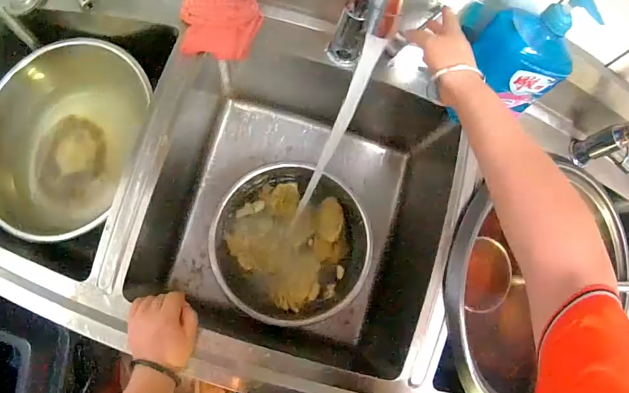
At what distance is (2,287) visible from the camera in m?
0.445

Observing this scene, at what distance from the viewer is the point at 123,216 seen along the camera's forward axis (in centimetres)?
49.2

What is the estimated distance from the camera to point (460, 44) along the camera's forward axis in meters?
0.389

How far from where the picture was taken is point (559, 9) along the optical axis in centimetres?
35.8

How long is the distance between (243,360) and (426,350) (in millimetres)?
254

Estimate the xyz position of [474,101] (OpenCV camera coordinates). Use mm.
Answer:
(152, -88, 351)

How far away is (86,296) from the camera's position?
47.4 centimetres

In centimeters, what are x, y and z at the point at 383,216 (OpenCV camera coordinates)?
(13.4, 3.8, 77.4)

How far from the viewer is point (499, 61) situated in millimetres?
453

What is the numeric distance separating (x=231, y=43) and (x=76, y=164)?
0.415 meters

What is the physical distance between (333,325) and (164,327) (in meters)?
0.380

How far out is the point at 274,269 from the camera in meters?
0.694

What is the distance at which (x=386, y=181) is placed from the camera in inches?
31.05

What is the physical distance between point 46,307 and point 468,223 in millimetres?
611

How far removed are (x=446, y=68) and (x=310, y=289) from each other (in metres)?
0.450

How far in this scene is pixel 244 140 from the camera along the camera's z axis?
2.562 feet

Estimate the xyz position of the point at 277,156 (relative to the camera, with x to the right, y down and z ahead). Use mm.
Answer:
(-71, -78, 784)
